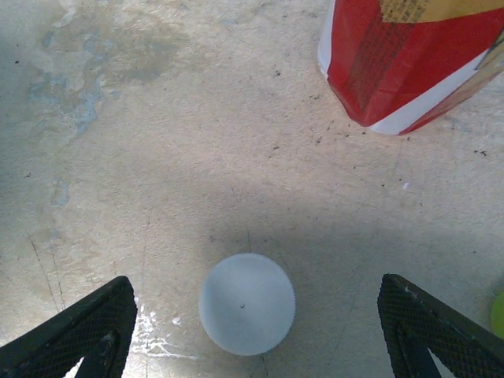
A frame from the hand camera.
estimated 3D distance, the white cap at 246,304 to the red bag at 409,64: 11 cm
